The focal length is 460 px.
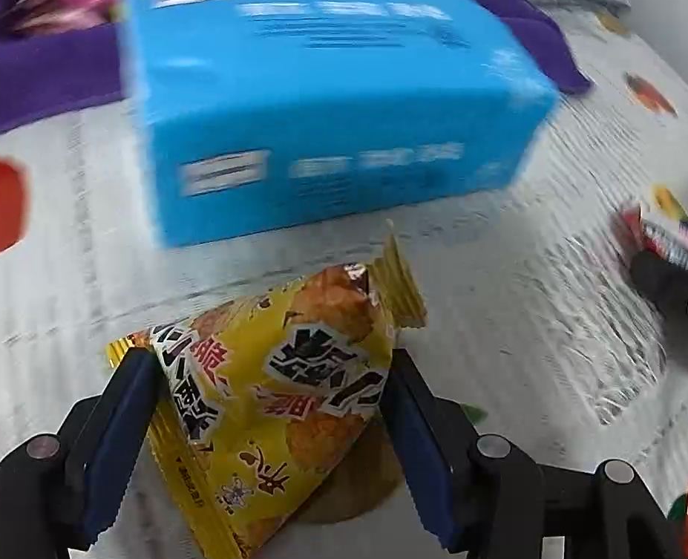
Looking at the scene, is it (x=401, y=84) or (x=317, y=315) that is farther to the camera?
(x=401, y=84)

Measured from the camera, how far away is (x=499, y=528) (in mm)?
62

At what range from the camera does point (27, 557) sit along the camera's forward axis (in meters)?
0.04

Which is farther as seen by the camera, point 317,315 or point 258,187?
point 258,187

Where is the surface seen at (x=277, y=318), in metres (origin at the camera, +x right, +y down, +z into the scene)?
(-0.014, 0.008, 0.093)

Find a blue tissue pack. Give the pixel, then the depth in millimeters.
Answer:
(326,96), 116 millimeters

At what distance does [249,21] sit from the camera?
0.12 metres

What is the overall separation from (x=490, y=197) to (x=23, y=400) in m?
0.19

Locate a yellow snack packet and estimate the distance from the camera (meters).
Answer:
[274, 386], 0.095 meters

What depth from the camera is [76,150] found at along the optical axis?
0.15 m

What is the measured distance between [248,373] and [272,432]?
16mm

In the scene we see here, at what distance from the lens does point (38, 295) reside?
0.12m

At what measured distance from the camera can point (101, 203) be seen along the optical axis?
0.473 ft

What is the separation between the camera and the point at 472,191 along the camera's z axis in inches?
7.22

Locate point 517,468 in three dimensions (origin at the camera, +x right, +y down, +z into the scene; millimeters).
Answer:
(33, 35, 75)

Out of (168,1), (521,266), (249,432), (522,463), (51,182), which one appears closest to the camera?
(522,463)

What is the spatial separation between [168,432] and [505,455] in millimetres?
76

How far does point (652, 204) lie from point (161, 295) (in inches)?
10.09

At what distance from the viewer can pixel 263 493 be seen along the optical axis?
99mm
